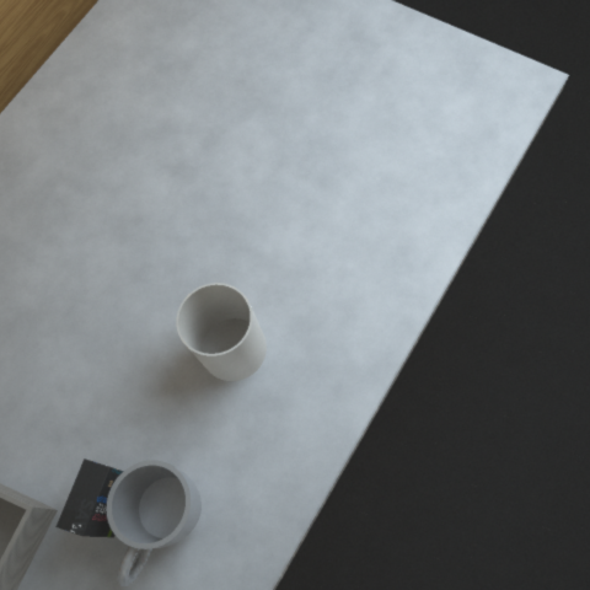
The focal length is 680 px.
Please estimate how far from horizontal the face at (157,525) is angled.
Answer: About 0°
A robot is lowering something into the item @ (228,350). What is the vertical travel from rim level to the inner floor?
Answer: About 103 millimetres
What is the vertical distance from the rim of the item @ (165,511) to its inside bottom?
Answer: About 66 millimetres
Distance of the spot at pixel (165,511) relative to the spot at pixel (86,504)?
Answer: About 92 millimetres
